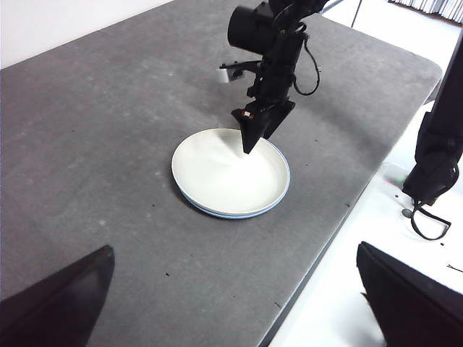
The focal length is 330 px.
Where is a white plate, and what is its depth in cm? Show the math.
Position in the image: (228, 182)
Edges: (173, 172), (289, 172)
Span in the image = 289 - 173 = 116 px
Real span: about 20.1 cm
Depth = focal length * real span / span in the image = 330 * 20.1 / 116 = 57.2 cm
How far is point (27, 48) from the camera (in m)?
0.769
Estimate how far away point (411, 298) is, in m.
0.088
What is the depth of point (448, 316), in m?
0.075
